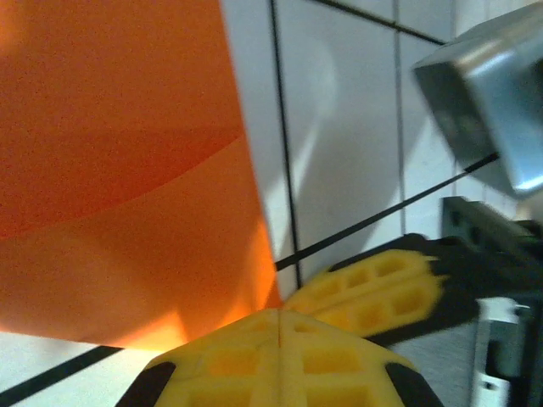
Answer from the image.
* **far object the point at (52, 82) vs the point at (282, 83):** the point at (282, 83)
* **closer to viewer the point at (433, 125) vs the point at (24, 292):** the point at (24, 292)
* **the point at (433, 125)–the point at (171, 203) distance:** 8.1 in
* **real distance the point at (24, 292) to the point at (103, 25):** 2.4 in
